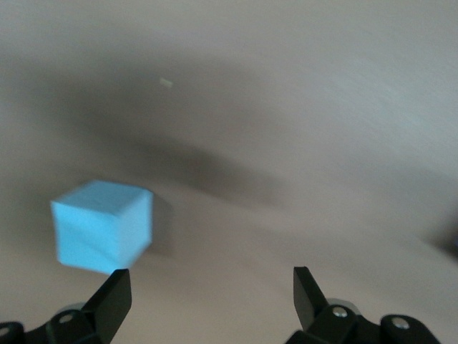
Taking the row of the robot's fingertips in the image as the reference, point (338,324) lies below it.
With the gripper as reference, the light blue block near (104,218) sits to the left.
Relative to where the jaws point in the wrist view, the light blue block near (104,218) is 17 mm up.
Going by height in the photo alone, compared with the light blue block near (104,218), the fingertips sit lower.
